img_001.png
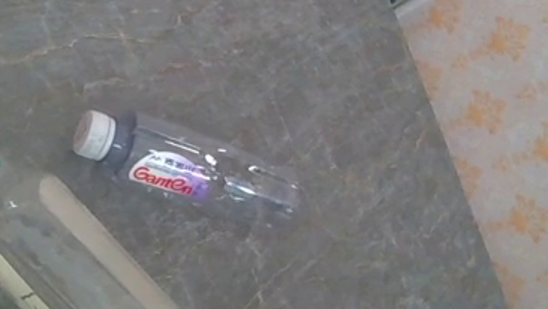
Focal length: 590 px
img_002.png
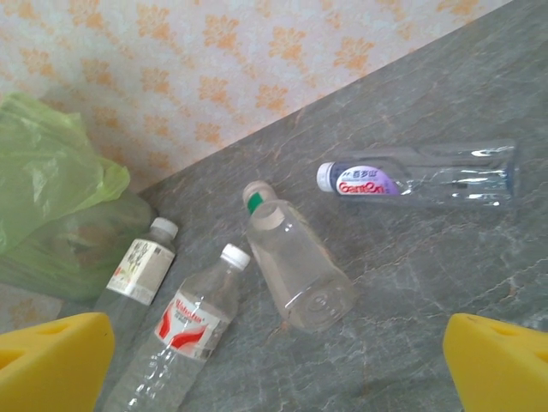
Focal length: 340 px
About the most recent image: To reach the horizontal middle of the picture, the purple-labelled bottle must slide left.
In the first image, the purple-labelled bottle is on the left.
